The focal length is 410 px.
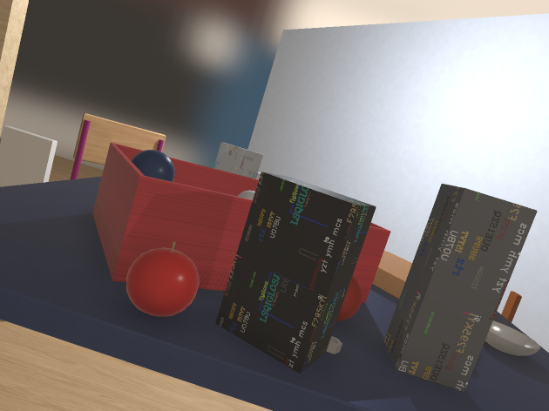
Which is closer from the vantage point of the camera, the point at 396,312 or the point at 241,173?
the point at 396,312

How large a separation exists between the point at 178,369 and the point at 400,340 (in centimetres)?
24.6

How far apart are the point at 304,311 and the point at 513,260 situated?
226 millimetres

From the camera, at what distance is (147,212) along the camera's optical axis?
1.450ft

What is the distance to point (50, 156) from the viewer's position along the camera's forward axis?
2386 mm

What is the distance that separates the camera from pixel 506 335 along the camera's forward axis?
65.9cm

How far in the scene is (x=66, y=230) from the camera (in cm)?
55.3

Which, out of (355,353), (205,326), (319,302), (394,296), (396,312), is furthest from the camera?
(394,296)

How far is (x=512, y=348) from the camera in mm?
588

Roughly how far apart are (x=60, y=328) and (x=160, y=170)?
0.28 m

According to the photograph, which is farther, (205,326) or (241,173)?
(241,173)

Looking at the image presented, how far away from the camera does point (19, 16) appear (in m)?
1.58

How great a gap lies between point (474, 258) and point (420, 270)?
61 mm

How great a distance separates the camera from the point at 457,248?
42.2 cm

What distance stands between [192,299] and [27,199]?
0.40 m

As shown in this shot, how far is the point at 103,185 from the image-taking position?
2.054 feet

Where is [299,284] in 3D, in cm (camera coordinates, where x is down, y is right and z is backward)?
(7.2, 2.3, -37.6)

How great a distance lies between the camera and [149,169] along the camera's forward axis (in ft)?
1.90

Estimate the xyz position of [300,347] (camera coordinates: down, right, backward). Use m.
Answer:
(0.130, 0.023, -0.375)

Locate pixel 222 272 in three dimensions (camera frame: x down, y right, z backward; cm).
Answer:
(8.3, -6.4, -50.6)

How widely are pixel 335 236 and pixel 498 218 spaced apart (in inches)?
7.20

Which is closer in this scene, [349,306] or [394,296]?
[349,306]

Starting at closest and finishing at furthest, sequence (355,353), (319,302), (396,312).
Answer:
(319,302) < (355,353) < (396,312)
